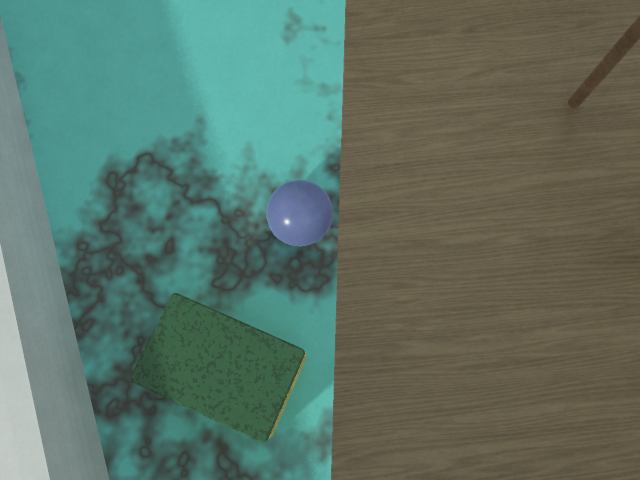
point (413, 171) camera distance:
127.2 cm
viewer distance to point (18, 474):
35.2 cm
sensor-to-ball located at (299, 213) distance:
35.2 cm
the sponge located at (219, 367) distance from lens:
33.2 cm
